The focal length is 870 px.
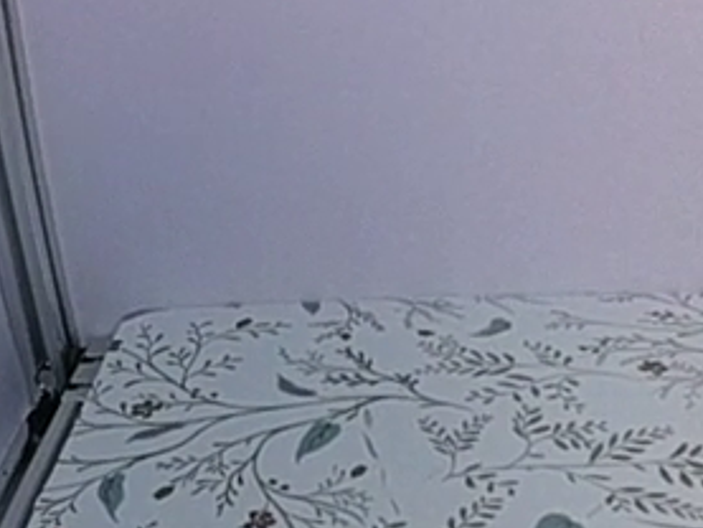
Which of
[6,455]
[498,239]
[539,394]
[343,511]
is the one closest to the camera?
[343,511]

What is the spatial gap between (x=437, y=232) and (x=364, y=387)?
0.370ft

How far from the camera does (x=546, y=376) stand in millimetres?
425

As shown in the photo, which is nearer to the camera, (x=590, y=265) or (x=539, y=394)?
(x=539, y=394)

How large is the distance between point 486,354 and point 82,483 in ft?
0.70

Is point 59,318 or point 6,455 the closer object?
point 6,455

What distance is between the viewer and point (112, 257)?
1.630 feet

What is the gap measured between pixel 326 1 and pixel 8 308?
0.815 feet

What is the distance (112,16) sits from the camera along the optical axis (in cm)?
44.0

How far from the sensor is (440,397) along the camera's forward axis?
0.41m

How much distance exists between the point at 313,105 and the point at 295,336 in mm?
126

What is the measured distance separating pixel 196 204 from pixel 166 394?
116mm

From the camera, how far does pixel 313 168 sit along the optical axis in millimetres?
477

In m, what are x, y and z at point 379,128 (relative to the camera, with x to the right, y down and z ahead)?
(0.015, -0.074, 0.468)

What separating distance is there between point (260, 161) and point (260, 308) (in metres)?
0.09

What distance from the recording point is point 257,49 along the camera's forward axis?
1.474ft

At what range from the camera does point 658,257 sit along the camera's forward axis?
497 mm

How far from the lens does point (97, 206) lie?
0.48m

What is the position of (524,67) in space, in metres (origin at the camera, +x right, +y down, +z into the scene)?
(0.092, -0.106, 0.453)

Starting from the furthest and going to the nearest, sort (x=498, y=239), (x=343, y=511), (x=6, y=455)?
(x=498, y=239)
(x=6, y=455)
(x=343, y=511)

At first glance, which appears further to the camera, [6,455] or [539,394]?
[6,455]

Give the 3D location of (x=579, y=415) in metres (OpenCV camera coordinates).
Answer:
(0.108, 0.069, 0.394)

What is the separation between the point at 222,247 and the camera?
1.627ft
